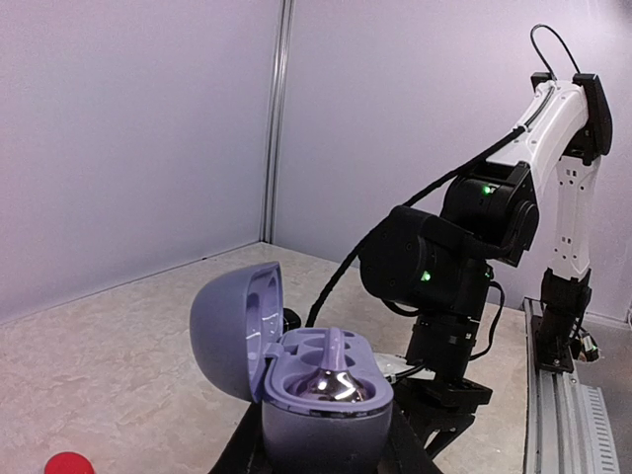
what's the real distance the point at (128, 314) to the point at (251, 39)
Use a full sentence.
The actual distance between the point at (128, 314) and the point at (251, 39) is close to 71.9 cm.
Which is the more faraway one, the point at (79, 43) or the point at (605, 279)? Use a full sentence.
Of the two, the point at (79, 43) and the point at (605, 279), the farther is the point at (605, 279).
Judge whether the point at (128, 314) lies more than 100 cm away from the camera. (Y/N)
N
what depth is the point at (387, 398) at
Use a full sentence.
The point at (387, 398) is at a depth of 6.1 cm.
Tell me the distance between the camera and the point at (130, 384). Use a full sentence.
The point at (130, 384) lies at roughly 35.3 cm from the camera.
